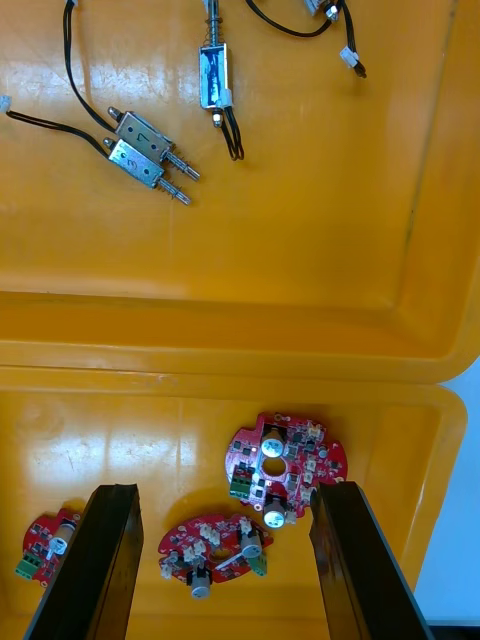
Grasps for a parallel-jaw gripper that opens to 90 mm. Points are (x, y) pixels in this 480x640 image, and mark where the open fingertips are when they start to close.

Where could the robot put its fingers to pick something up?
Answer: [[129, 194], [175, 119]]

